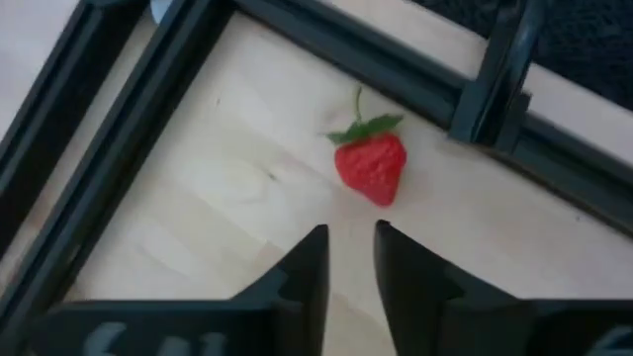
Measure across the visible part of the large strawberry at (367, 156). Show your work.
True span ≈ 3.6 cm
Edges: (349, 185), (395, 115)
Apparent span = √((395 − 349)² + (185 − 115)²) = 84 px
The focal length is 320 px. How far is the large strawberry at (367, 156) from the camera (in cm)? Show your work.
Distance = focal length × true span / apparent span = 320 × 3.6 / 84 = 13.7 cm
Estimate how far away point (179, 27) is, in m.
0.16
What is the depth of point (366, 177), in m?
0.14
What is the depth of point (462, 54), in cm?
14.4
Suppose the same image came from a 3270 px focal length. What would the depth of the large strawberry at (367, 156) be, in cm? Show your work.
Distance = focal length × true span / apparent span = 3270 × 3.6 / 84 = 140.1 cm
